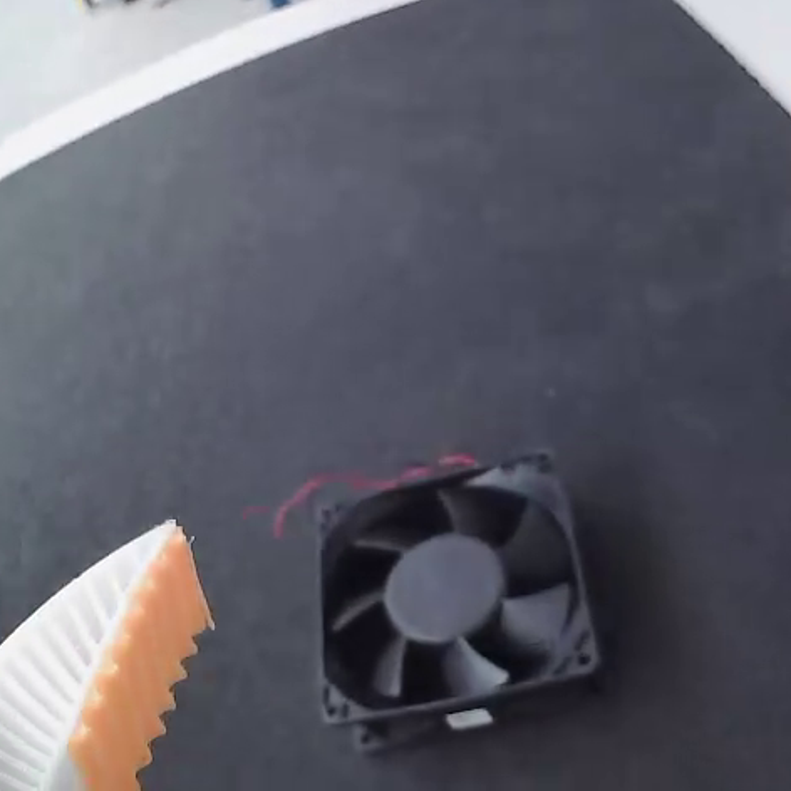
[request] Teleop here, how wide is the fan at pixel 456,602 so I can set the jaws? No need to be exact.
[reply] 9 cm
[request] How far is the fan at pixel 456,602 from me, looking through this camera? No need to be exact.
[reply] 30 cm
